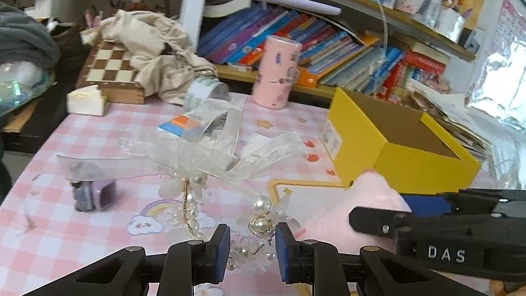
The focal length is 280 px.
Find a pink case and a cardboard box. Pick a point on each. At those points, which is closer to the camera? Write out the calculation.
Pink case: pixel (278, 68), depth ≈ 61.2 cm
Cardboard box: pixel (413, 168), depth ≈ 36.6 cm
Comparison: 36.6 < 61.2
Closer to the camera: cardboard box
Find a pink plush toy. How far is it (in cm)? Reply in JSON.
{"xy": [370, 191], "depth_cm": 20.4}
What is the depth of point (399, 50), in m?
0.799
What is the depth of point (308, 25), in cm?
72.0
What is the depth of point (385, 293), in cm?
6.4
